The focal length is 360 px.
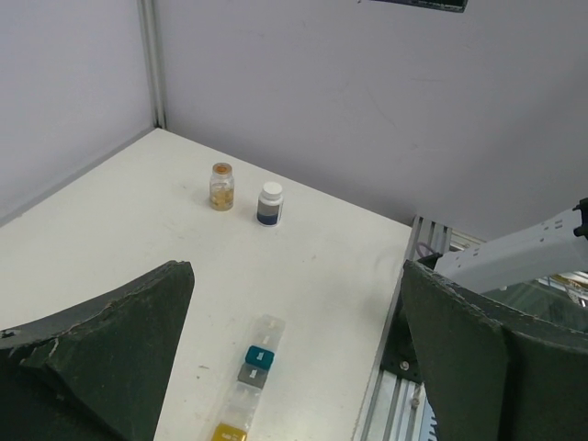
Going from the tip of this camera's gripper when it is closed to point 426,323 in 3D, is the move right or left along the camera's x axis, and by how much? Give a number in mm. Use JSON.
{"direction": "right", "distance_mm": 43}

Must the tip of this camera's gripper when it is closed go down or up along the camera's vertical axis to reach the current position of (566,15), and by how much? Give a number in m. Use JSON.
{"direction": "up", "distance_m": 0.338}

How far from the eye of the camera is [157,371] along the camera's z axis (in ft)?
0.38

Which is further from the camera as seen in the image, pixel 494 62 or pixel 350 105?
pixel 350 105

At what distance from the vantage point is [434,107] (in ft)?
2.31

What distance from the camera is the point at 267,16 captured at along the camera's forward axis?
0.72m

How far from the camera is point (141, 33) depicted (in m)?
0.82

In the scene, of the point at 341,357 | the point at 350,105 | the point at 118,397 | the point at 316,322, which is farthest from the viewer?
the point at 350,105

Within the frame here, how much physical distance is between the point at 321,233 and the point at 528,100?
0.45 metres

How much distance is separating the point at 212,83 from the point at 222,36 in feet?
0.38

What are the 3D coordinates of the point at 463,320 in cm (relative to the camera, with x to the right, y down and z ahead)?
(4.3, 2.4, 9.1)

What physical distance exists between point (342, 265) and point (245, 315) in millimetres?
218

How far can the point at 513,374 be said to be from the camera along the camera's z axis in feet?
0.23

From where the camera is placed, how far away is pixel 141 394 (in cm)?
10.5

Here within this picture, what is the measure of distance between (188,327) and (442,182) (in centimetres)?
59.8

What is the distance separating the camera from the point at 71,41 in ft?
2.21

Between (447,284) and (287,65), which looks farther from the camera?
(287,65)

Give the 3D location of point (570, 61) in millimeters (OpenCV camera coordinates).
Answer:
(447, -265, 579)

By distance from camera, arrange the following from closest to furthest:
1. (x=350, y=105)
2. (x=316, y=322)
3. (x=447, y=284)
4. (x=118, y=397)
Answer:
(x=118, y=397) → (x=447, y=284) → (x=316, y=322) → (x=350, y=105)

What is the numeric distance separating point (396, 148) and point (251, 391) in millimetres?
564

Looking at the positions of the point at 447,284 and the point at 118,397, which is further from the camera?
the point at 447,284

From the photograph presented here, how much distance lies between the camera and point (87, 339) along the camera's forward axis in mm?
77

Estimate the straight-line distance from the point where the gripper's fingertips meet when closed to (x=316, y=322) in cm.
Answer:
49.0

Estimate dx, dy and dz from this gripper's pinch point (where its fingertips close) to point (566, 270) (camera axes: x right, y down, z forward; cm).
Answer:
(31.2, 3.5, 26.0)

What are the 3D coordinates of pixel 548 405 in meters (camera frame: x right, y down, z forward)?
(0.044, 0.031, 0.061)

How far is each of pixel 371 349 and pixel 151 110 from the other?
2.636 feet

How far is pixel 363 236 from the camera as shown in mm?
780
